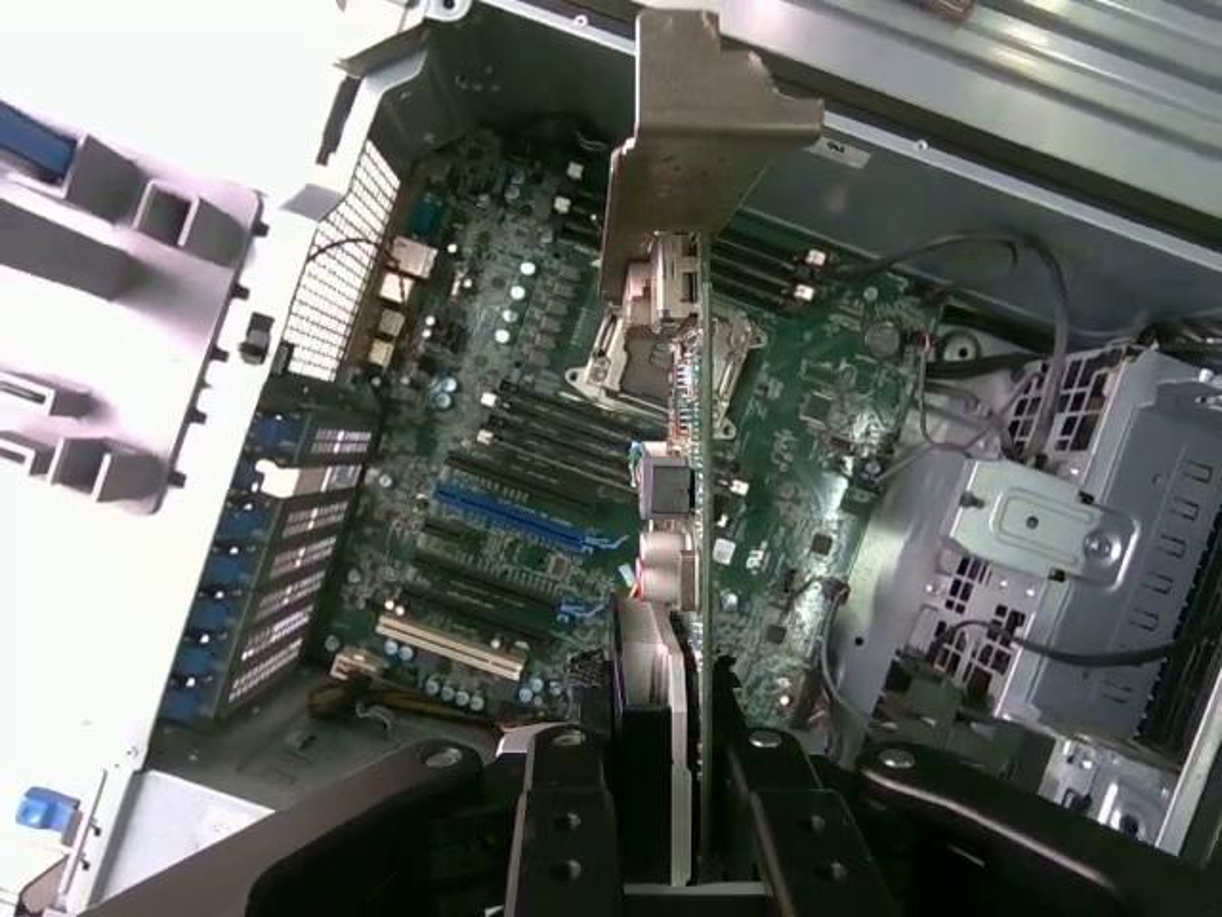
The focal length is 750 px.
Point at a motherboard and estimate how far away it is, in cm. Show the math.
Pixel: (524, 396)
Opposite edges: (355, 376), (864, 521)
Size in the image = sqrt((864 - 355)^2 + (521 - 376)^2) = 529 px
Actual size: about 30.2 cm
Depth = focal length * actual size / size in the image = 750 * 30.2 / 529 = 42.8 cm
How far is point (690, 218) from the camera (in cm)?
12.5
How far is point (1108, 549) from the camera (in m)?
0.360
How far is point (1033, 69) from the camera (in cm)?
46.3
